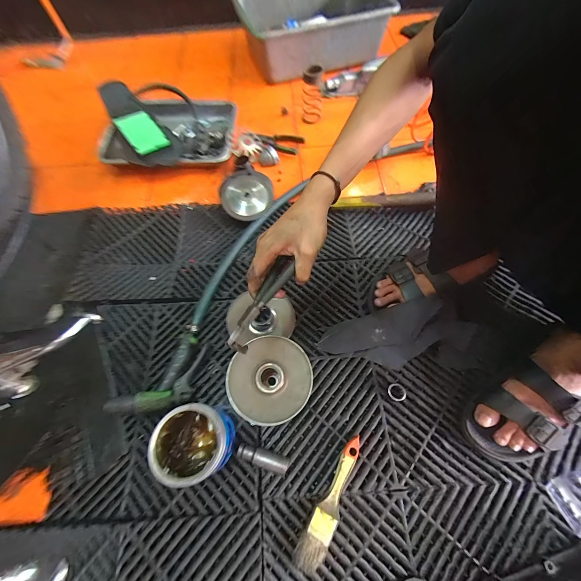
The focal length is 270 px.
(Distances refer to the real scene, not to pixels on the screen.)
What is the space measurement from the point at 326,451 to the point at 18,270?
746 millimetres

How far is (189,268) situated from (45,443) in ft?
1.24

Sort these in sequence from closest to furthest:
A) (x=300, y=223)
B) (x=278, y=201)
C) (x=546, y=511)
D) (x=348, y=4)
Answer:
(x=300, y=223)
(x=546, y=511)
(x=278, y=201)
(x=348, y=4)

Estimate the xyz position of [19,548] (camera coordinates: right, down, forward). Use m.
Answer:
(-0.382, 0.363, 0.376)

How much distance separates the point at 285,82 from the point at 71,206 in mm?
723

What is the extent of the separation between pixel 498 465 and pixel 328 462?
0.26 metres

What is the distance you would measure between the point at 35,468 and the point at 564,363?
0.82 metres

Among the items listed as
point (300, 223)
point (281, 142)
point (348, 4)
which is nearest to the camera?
point (300, 223)

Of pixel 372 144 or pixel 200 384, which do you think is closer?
pixel 372 144

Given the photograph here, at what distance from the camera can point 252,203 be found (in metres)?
0.61

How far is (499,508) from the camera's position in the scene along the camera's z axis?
0.38 metres

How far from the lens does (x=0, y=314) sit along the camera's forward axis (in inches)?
21.26

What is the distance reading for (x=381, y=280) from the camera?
532 mm

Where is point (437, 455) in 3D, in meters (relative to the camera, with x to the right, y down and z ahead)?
(0.230, 0.258, 0.417)

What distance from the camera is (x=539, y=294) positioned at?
493 millimetres

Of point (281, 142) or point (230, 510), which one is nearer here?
point (230, 510)

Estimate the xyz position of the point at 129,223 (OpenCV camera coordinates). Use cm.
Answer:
(-38.3, -15.8, 63.4)

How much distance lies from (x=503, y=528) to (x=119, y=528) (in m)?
0.55

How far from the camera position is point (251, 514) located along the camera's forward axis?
390mm

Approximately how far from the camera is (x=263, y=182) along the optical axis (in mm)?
648

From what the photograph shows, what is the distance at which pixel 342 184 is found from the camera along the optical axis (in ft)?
1.16

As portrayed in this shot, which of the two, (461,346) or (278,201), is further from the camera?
(278,201)

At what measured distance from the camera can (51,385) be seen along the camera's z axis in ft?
1.52
